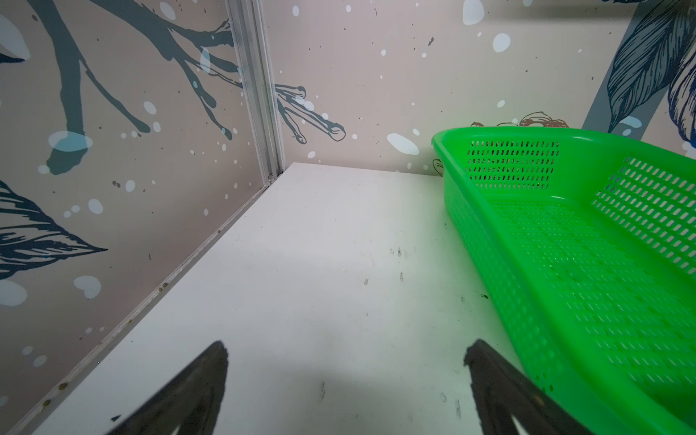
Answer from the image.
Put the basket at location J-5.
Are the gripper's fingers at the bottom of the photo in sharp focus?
No, the dark gripper fingers look blurry.

is the spot at pixel (409, 68) closer than 10 in to the camera
Yes or no?
No.

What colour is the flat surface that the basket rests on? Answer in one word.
White

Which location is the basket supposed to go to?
Location J-5

what depth is the tray wall at pixel (489, 263) at
Report lengths in inches. A rough figure will do.
9 in.

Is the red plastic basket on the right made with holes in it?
The basket does have holes in it, but it is green, not red.

